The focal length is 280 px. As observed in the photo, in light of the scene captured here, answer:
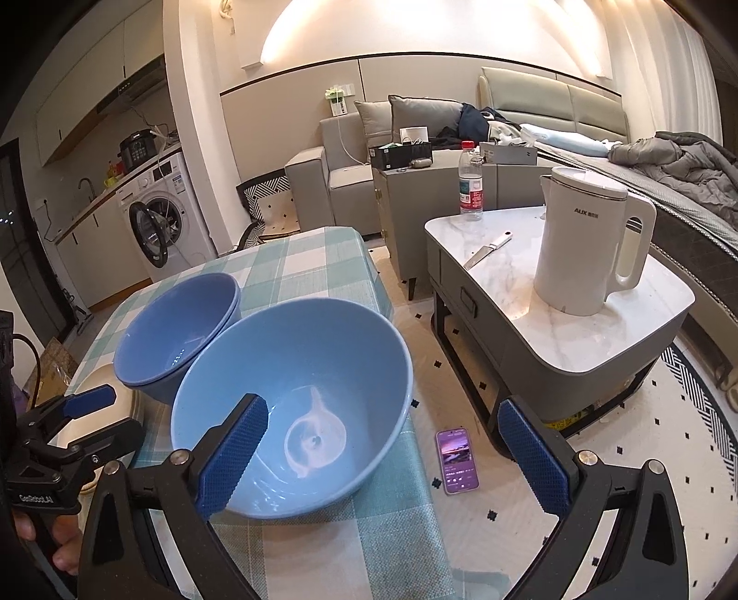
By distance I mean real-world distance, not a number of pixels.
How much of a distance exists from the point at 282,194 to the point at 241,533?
2.227 metres

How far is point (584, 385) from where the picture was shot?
0.344 metres

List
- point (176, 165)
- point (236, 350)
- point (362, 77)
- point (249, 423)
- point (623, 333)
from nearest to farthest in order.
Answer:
point (249, 423), point (236, 350), point (623, 333), point (176, 165), point (362, 77)

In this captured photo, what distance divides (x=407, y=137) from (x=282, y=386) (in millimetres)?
1050

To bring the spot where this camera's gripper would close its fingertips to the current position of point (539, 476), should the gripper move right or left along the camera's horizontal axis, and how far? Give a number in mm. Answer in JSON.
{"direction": "right", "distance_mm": 48}

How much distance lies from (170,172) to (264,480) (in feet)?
6.123

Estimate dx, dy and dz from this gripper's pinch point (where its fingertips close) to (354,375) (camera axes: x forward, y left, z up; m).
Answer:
(0.088, 0.023, -0.008)

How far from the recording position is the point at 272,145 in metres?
1.694

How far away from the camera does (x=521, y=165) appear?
756 millimetres

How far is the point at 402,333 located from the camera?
962 millimetres

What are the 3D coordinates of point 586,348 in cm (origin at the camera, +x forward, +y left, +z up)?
(34.6, -31.0, -4.5)

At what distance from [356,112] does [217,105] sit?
3.421ft

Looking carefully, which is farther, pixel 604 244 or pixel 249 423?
pixel 604 244

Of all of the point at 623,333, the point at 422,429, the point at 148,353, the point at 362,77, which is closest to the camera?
the point at 148,353

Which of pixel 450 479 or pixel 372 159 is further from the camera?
pixel 372 159

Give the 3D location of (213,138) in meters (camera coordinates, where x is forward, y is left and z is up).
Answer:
(1.323, 1.115, 1.191)

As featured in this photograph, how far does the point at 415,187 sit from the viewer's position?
2.542ft

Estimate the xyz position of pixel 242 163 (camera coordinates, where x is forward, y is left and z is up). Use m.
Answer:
(1.734, 1.078, 1.194)

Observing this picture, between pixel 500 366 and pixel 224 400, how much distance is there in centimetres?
46.7

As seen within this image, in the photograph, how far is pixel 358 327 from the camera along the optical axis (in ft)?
0.684

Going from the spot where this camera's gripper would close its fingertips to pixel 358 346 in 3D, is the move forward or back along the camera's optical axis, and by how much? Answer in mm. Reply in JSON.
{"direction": "forward", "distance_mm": 82}

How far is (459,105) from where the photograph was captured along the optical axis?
4.213ft

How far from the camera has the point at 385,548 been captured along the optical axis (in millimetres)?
147

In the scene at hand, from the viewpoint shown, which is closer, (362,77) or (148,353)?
(148,353)

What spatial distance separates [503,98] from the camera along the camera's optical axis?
1515mm

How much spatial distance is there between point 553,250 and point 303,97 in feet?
6.654

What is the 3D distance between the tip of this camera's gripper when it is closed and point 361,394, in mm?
86
